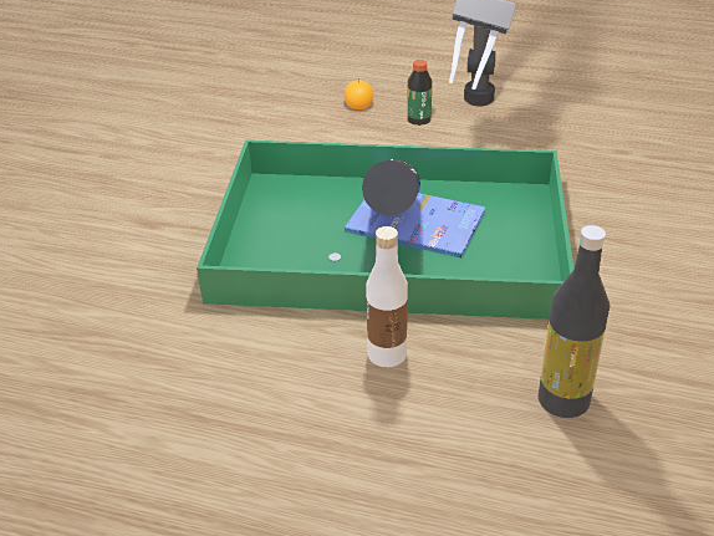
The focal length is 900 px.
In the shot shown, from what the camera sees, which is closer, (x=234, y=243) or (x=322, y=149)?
(x=234, y=243)

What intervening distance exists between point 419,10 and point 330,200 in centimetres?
93.1

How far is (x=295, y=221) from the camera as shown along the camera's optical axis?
1.655m

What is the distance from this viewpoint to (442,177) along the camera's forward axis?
1748 mm

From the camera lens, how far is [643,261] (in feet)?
5.063

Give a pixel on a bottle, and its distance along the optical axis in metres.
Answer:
(387, 304), 1.279 metres

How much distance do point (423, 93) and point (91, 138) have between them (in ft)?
2.318

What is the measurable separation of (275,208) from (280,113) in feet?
1.211

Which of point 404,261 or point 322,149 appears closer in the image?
point 404,261

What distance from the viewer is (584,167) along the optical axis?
70.28 inches

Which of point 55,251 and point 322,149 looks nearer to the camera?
point 55,251

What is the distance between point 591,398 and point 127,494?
66.2 centimetres

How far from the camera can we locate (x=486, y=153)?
1705 millimetres

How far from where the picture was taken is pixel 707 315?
1.431m

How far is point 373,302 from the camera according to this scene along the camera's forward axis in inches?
50.67

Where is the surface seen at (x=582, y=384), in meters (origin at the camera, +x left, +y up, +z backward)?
(-0.313, -0.162, -1.228)

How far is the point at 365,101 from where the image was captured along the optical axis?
6.414 feet

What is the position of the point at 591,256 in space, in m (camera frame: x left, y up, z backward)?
(-0.295, 0.014, -1.116)
